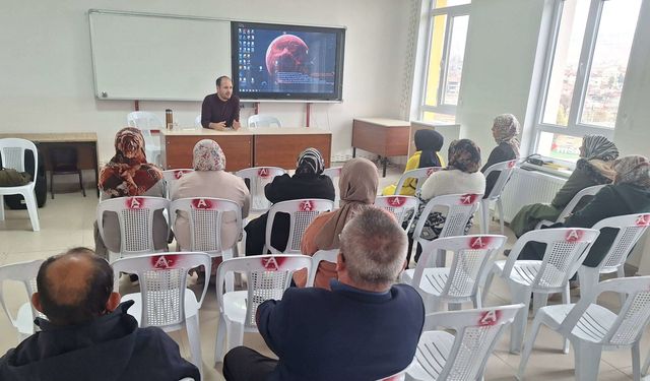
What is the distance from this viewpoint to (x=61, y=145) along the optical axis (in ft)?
17.0

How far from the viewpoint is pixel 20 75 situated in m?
5.27

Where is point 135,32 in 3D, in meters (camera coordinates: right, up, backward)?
(-2.35, 1.97, -5.62)

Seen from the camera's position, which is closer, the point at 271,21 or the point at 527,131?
the point at 527,131

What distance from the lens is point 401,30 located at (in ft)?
23.6

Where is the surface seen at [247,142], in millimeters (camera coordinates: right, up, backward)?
(-805, 495, -4699)

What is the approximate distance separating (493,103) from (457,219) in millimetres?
2751

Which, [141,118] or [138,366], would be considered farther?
[141,118]

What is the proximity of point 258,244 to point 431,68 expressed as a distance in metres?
5.02

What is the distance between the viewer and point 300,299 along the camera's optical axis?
4.01 ft

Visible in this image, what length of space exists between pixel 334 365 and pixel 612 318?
169 centimetres

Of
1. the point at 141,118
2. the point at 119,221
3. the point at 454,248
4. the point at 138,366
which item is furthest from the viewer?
the point at 141,118

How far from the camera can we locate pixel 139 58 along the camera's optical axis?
571 cm

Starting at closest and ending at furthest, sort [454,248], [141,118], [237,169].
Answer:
1. [454,248]
2. [237,169]
3. [141,118]

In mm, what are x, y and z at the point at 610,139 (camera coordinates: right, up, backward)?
(2602, 462, -4125)

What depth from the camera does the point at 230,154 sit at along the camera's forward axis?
15.2 feet

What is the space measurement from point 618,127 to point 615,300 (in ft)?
4.99

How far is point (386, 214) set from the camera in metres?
1.34

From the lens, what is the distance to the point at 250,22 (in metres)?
6.13

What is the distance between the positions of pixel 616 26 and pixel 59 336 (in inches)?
193

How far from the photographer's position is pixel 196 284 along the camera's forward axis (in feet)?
10.3

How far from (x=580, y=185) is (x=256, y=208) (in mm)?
2569

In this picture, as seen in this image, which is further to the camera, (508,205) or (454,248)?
(508,205)
